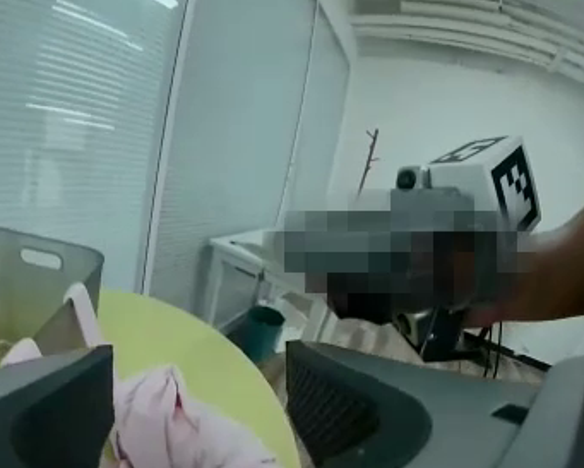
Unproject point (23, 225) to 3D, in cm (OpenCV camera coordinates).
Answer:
(-66.6, -1.4, 42.0)

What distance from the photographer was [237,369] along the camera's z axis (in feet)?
1.662

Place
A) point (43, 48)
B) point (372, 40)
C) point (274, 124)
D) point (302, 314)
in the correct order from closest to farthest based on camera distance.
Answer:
point (43, 48), point (274, 124), point (302, 314), point (372, 40)

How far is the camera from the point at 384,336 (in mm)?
2289

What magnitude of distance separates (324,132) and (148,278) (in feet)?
6.496

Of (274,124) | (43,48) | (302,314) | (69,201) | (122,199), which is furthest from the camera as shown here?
(302,314)

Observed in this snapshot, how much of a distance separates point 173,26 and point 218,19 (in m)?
0.244

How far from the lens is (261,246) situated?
4.045 feet

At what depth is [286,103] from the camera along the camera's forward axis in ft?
4.971

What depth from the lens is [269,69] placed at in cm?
124.0

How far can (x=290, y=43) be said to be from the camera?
53.39 inches

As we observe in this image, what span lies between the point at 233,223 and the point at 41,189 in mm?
969

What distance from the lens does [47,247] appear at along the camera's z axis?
28.0 centimetres

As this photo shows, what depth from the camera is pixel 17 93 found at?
317 millimetres

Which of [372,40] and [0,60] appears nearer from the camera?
[0,60]

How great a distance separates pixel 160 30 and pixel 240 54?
1.476 ft

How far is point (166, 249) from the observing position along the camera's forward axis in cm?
95.3

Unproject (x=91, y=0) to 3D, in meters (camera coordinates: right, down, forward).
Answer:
(-0.464, -0.630, 0.386)

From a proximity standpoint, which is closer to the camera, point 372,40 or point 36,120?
point 36,120

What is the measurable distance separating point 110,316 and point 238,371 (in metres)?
0.334

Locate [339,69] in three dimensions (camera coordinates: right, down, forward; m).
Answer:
(0.540, -1.532, 2.303)

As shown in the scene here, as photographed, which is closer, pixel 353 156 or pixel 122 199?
pixel 122 199

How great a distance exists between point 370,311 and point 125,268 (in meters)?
0.881
